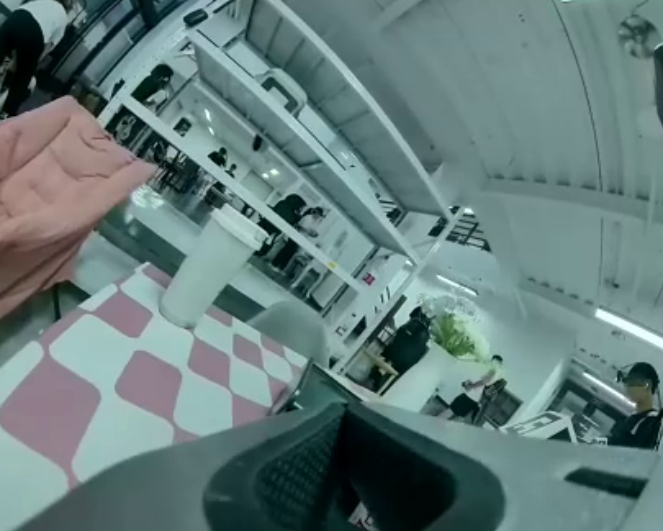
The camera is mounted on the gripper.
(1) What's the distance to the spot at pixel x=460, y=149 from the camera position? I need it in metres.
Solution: 2.23 m.
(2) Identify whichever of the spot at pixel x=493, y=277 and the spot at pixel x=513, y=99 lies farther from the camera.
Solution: The spot at pixel x=493, y=277.
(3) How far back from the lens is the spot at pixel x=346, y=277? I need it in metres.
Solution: 1.51 m.
